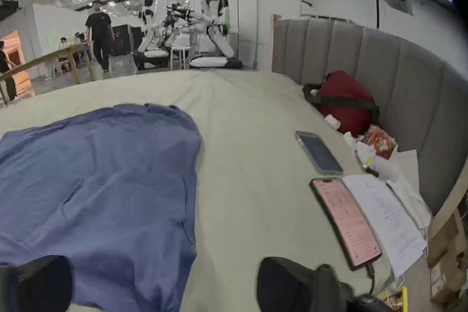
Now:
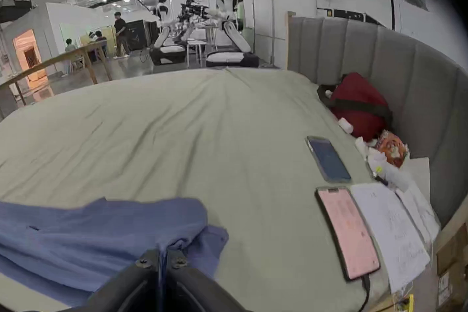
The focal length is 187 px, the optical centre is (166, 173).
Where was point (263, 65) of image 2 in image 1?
[246, 69]
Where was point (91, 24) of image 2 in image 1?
[76, 27]
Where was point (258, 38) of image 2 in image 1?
[242, 44]
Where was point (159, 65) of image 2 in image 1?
[142, 69]
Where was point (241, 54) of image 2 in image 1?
[225, 59]
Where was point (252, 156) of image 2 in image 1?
[244, 150]
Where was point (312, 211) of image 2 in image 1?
[309, 202]
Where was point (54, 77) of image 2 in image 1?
[37, 80]
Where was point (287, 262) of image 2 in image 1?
[291, 253]
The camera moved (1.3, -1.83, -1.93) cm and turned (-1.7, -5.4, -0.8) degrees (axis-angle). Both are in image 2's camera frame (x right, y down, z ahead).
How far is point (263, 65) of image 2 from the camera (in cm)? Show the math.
In image 1: (246, 69)
Lens distortion: too large to triangulate
Depth by eye ~ 259.4 cm
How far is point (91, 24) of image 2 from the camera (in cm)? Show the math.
In image 1: (76, 27)
Lens distortion: too large to triangulate
Depth by eye ~ 502.5 cm
